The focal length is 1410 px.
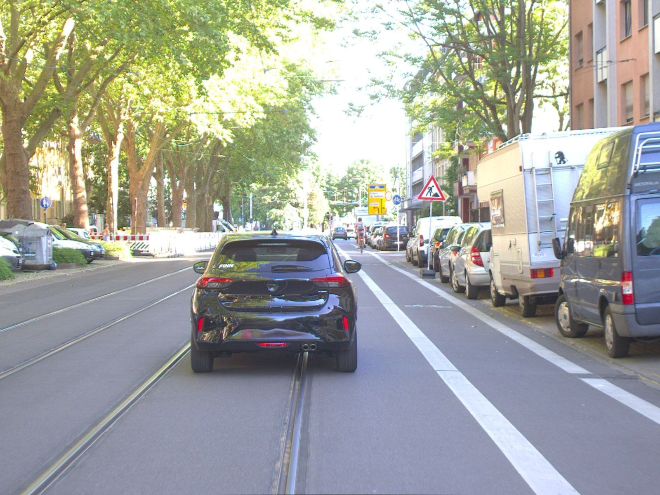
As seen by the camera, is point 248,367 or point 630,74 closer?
point 248,367

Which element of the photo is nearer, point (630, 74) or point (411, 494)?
point (411, 494)

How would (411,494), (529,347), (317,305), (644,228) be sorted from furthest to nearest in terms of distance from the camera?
1. (529,347)
2. (644,228)
3. (317,305)
4. (411,494)

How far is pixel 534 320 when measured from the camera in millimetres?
23067

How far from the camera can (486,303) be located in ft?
90.5

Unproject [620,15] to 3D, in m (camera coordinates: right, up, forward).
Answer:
(10.14, 8.06, 49.25)

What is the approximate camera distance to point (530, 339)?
19462 millimetres

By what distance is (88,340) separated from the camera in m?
18.9

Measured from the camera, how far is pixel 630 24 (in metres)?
49.0

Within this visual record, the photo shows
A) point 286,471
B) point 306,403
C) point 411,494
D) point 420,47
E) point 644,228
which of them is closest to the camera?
point 411,494

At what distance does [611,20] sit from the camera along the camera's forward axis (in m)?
51.7

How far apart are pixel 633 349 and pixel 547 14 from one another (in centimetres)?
4675

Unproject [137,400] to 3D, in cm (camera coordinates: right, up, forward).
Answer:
(-167, -132, 1231)

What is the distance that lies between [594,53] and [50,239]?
23306 millimetres

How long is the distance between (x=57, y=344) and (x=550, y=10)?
47.7m

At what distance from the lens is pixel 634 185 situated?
630 inches

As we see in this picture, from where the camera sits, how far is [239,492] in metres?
8.07

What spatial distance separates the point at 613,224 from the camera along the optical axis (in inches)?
663

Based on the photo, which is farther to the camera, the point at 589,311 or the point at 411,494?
the point at 589,311

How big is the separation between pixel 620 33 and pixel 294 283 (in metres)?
38.3

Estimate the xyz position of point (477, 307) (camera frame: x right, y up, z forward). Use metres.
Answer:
(2.73, -1.11, 26.16)

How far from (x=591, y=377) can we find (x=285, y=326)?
349cm

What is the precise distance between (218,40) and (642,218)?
44.2 m
